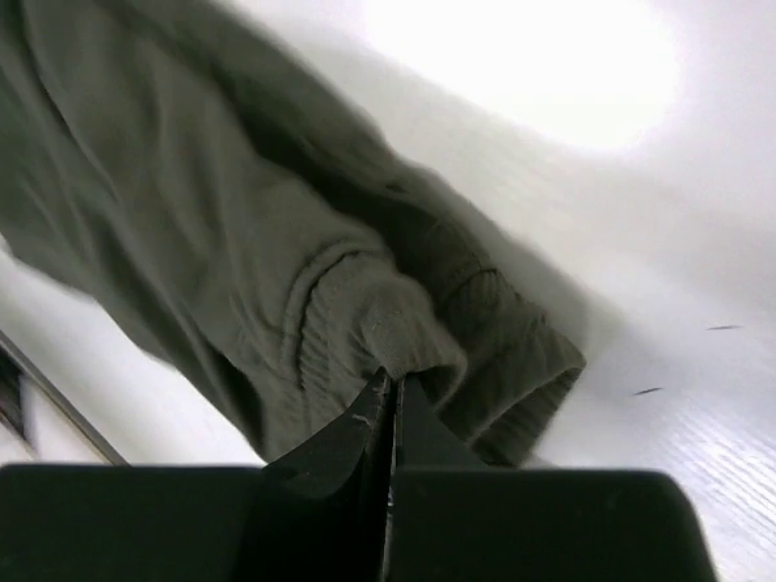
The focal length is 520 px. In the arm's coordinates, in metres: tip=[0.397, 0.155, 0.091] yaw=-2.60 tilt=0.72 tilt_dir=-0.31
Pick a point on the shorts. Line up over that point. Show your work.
Shorts: pixel (382, 329)
Where the gripper would land: (484, 311)
Gap right in the image ≈ -0.010 m
Gap up in the image ≈ 0.010 m, after correcting for the viewing angle (in raw pixels, the point is below the landing spot)
Image right, in the arm's axes = (cos(yaw), sin(yaw)) = (cos(-2.60), sin(-2.60)) = (-0.857, -0.516)
Image up, in the arm's axes = (-sin(yaw), cos(yaw)) = (0.516, -0.857)
Move = gap right · image right + gap up · image up = -0.010 · (-0.857, -0.516) + 0.010 · (0.516, -0.857) = (0.014, -0.003) m
New position = tip + move = (0.397, 0.155) + (0.014, -0.003) = (0.411, 0.152) m
Length of the move = √(0.014² + (-0.003)²) = 0.014 m
Already lined up (within 0.02 m)? 0.014 < 0.02, so yes
